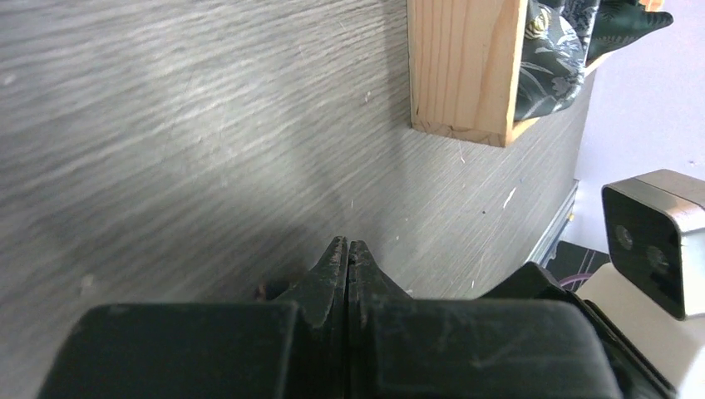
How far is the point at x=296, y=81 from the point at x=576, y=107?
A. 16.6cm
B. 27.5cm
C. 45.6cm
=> C.
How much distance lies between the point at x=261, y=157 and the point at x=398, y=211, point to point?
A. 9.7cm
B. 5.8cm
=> A.
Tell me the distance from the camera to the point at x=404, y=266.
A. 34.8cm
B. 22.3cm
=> B.
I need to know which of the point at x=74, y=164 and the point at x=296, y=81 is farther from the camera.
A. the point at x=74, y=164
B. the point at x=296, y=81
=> B.
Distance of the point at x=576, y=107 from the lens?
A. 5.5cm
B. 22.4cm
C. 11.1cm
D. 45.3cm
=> D.
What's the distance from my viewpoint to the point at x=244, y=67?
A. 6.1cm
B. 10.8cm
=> B.
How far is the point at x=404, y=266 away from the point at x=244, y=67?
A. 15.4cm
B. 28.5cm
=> A.
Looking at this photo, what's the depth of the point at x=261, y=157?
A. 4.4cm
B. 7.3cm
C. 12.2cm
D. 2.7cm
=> C.
